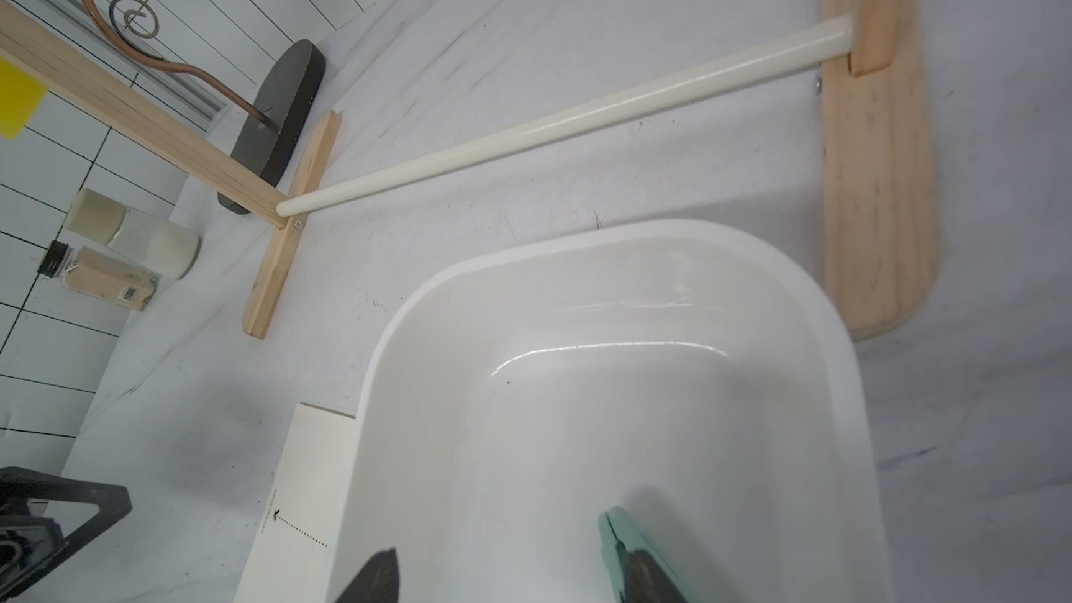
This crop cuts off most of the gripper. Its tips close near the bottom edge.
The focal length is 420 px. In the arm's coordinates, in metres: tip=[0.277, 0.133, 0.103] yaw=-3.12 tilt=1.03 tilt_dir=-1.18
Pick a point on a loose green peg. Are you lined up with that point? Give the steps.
Loose green peg: pixel (614, 531)
Spot straight below the gripper: (610, 569)
Error right in the picture: about 0.004 m
Error up in the picture: about 0.011 m
Picture right, in the arm's axes = (cos(yaw), sin(yaw)) = (cos(-3.12), sin(-3.12)) = (-1.000, -0.022)
Picture up, in the arm's axes = (-sin(yaw), cos(yaw)) = (0.022, -1.000)
Move = error right * picture right + error up * picture up = 0.004 * (-1.000, -0.022) + 0.011 * (0.022, -1.000) = (-0.004, -0.011) m
Target = tip + move = (0.277, 0.133) + (-0.004, -0.011) = (0.273, 0.122) m
Length of the move = sqrt((-0.004)^2 + (-0.011)^2) = 0.012 m
Lined up (within 0.02 m)? 0.012 < 0.02, so yes
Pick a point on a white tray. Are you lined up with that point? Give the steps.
White tray: pixel (381, 362)
Spot straight below the gripper: (610, 569)
Error right in the picture: about -0.076 m
Error up in the picture: about 0.072 m
Picture right, in the arm's axes = (cos(yaw), sin(yaw)) = (cos(-3.12), sin(-3.12)) = (-1.000, -0.022)
Picture up, in the arm's axes = (-sin(yaw), cos(yaw)) = (0.022, -1.000)
Move = error right * picture right + error up * picture up = -0.076 * (-1.000, -0.022) + 0.072 * (0.022, -1.000) = (0.078, -0.070) m
Target = tip + move = (0.277, 0.133) + (0.078, -0.070) = (0.355, 0.063) m
Length of the move = sqrt(0.078^2 + (-0.070)^2) = 0.105 m
Lined up (within 0.02 m)? 0.105 >= 0.02, so no
